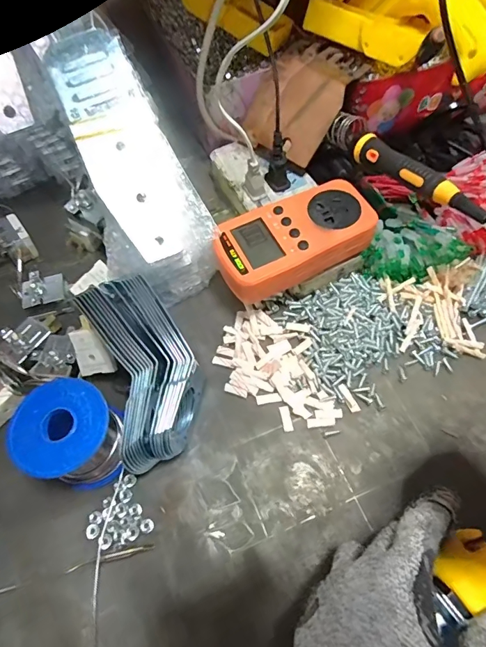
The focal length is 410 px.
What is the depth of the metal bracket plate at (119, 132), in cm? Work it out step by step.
Edges: (52, 34), (170, 258)
Actual size ≈ 19.1 cm
Size in the image = sqrt((170 - 52)^2 + (258 - 34)^2) = 253 px
Depth = focal length * actual size / size in the image = 410 * 19.1 / 253 = 31.0 cm
